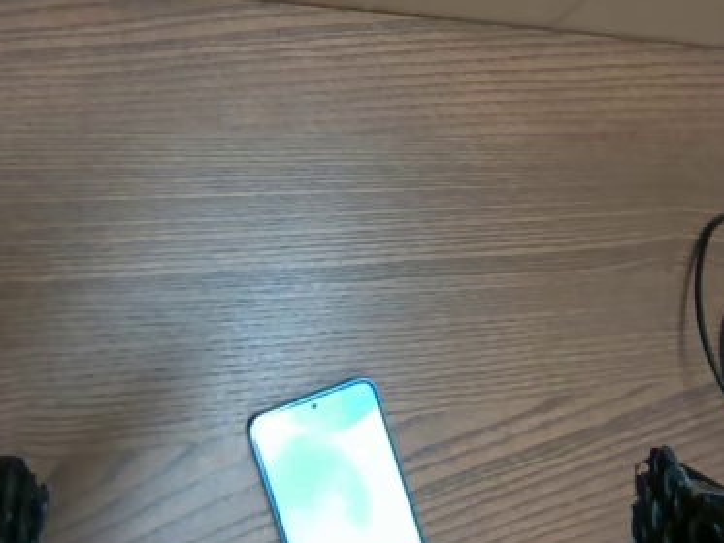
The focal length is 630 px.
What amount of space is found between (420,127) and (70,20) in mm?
213

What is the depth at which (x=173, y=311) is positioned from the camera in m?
0.337

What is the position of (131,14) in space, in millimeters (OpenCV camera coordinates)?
(-131, -145, 350)

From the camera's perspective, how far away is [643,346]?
0.446 meters

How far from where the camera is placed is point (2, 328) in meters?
0.307

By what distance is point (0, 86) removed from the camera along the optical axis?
1.054 feet

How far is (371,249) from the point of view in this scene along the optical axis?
383 mm

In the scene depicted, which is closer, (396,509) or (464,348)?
(396,509)

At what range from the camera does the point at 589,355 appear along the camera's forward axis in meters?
0.429

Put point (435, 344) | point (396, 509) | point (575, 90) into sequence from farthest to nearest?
point (575, 90), point (435, 344), point (396, 509)

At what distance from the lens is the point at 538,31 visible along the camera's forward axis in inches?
17.77

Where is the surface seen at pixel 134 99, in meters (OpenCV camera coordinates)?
(-0.126, -0.095, 0.345)

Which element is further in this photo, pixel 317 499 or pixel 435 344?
pixel 435 344

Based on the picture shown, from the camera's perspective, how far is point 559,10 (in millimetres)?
430

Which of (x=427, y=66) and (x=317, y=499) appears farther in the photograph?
(x=427, y=66)

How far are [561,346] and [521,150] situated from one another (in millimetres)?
135

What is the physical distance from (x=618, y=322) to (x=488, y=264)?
108 millimetres

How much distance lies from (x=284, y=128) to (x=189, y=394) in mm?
162

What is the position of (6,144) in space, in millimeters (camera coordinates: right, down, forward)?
(-184, -66, 318)

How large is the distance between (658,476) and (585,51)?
0.435 metres

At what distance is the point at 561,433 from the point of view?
1.355 ft

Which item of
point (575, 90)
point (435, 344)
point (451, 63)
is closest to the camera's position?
point (435, 344)

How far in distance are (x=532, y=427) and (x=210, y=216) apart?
0.786ft
